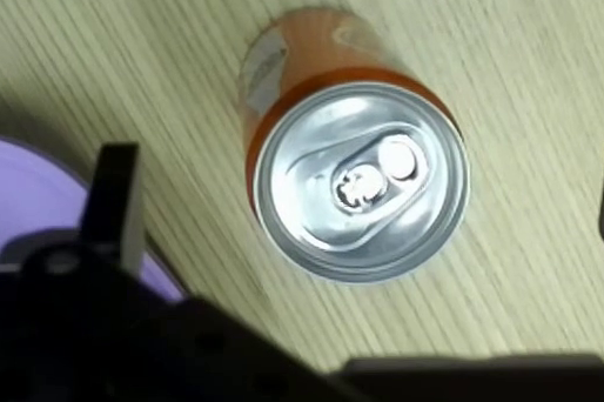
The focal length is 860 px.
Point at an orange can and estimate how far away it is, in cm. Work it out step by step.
Location: (358, 168)
Opposite edges: (262, 224), (416, 79)
Size in the image = sqrt((416 - 262)^2 + (224 - 79)^2) = 212 px
Physical size: about 5.3 cm
Depth = focal length * physical size / size in the image = 860 * 5.3 / 212 = 21.5 cm
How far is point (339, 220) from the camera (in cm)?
21.6
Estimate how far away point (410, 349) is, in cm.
34.0
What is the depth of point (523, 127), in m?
0.318
